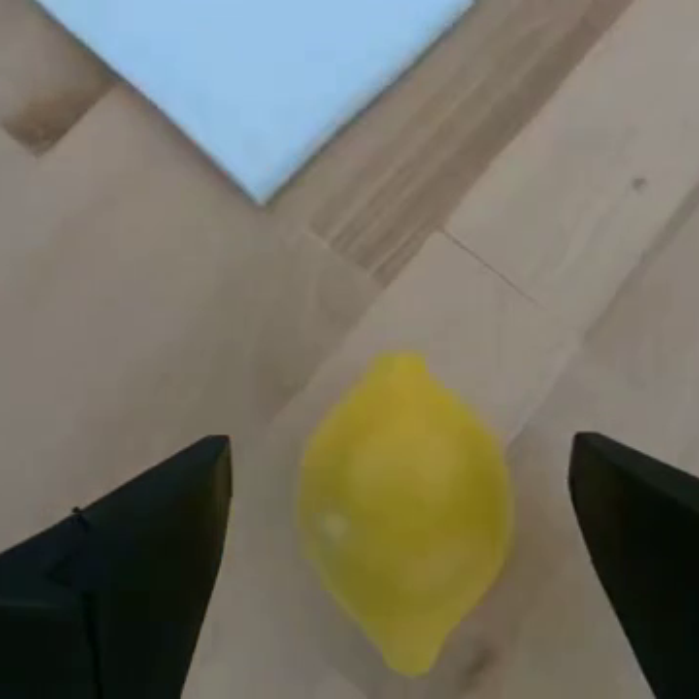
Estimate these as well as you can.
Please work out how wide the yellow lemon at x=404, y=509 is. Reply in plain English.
The span of the yellow lemon at x=404, y=509 from edge to edge is 0.04 meters.
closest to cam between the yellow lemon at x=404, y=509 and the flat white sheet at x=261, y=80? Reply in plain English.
Comparing the yellow lemon at x=404, y=509 and the flat white sheet at x=261, y=80, the smaller distance from the camera belongs to the yellow lemon.
